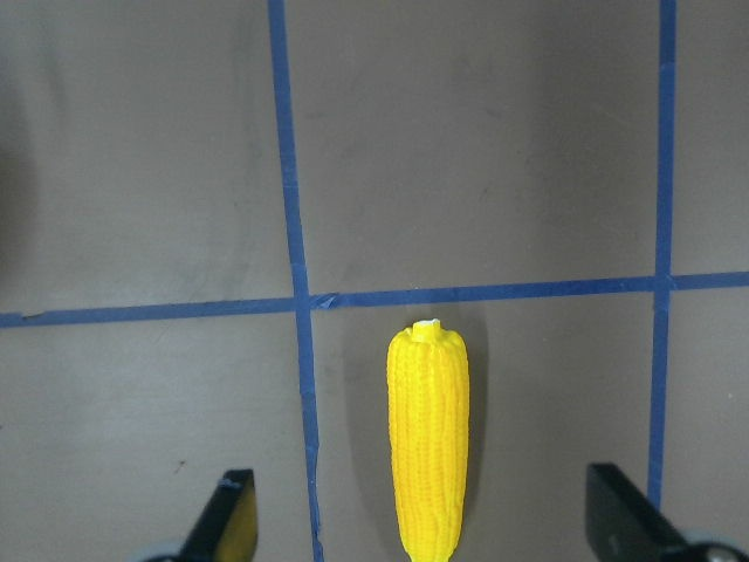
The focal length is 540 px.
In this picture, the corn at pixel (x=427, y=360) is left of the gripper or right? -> right
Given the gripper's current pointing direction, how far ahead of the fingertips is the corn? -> 0.159 metres
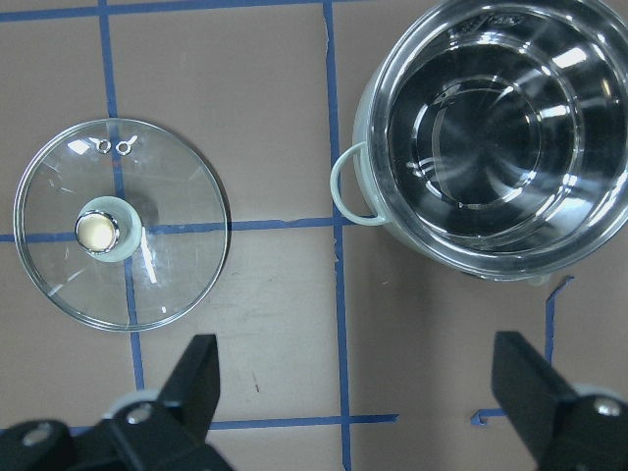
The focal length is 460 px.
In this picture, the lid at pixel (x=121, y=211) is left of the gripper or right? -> left
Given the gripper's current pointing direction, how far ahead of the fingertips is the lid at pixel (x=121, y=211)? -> 0.308 metres
